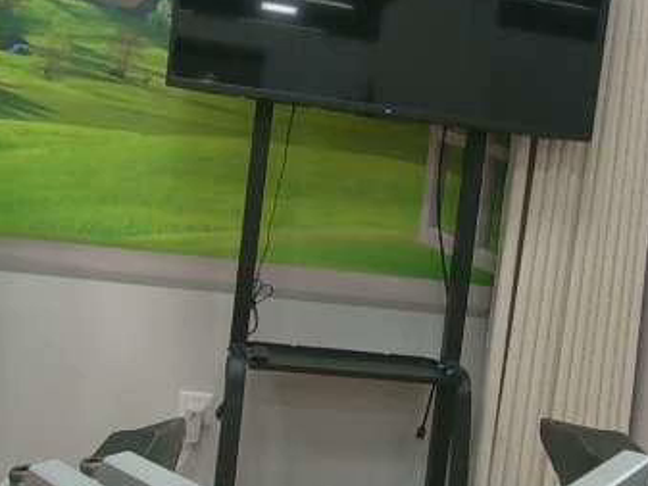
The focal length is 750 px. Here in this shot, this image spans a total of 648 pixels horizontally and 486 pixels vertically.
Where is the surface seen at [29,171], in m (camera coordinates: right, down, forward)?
(-0.708, -0.171, 1.813)

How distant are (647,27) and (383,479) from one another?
1299 mm

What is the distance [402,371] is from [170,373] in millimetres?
589

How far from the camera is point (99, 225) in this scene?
1.836 metres

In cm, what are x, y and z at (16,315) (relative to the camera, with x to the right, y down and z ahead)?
(-74.9, 17.9, 182.7)

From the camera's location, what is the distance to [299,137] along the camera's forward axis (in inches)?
73.70

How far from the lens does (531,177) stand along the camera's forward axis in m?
1.811

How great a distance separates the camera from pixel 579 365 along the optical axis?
5.953ft

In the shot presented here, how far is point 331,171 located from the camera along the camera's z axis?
1.885m

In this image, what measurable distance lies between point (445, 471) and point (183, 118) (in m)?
1.077

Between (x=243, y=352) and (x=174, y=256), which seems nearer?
(x=243, y=352)

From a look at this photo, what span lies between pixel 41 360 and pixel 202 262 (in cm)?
46.3

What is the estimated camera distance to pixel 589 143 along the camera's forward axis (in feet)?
5.630

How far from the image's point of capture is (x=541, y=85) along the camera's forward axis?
168.6cm

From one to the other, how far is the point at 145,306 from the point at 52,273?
0.235m

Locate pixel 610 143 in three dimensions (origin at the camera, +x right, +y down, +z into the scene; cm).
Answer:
(68.8, -24.0, 180.3)

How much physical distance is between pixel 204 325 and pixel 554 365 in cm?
86.4

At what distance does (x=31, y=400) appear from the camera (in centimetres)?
184.1

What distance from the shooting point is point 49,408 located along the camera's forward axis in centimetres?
184.6

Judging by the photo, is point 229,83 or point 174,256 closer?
point 229,83

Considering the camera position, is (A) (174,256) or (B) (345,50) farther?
(A) (174,256)
